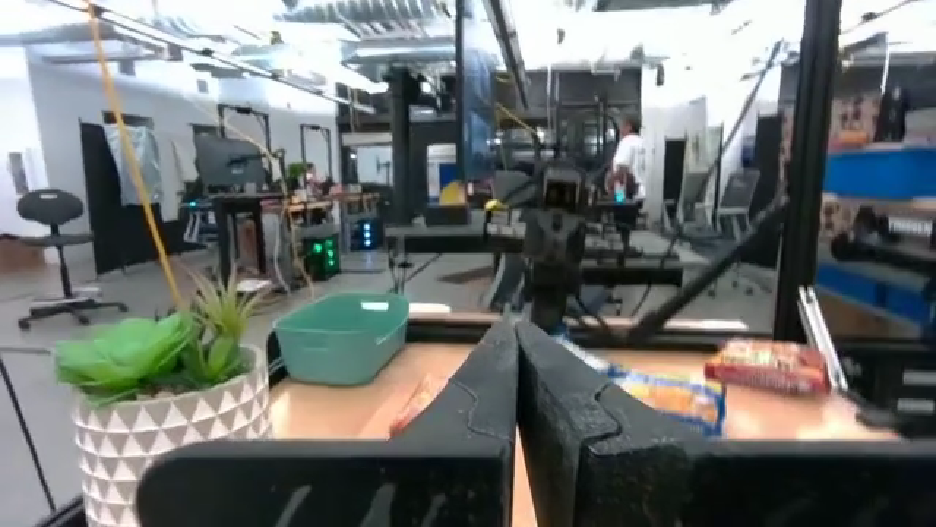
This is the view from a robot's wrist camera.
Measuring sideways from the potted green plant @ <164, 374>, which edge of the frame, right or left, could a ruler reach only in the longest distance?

right

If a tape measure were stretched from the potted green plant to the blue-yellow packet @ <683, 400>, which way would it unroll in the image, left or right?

right

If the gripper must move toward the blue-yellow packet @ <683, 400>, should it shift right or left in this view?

right

